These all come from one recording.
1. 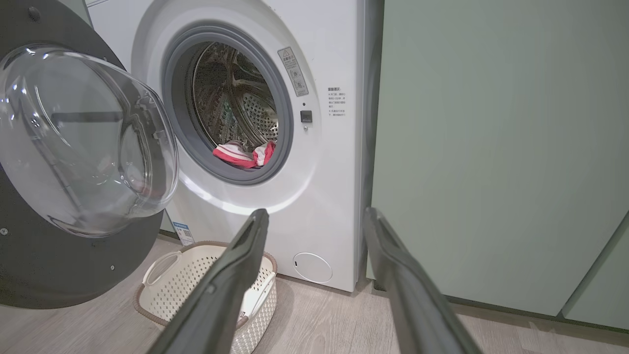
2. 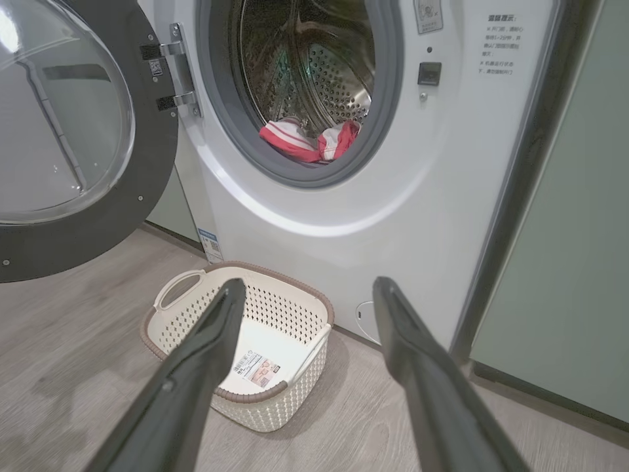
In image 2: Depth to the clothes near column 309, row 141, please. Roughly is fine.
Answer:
approx. 61 centimetres
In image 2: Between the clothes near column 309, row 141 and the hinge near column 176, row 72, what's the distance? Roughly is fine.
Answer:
approx. 26 centimetres
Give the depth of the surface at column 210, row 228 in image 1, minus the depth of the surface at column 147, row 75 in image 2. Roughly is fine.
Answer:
22 centimetres
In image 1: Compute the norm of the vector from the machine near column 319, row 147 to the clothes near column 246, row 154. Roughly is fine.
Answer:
approx. 28 centimetres
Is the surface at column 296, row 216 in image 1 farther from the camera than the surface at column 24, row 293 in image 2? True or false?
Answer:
false
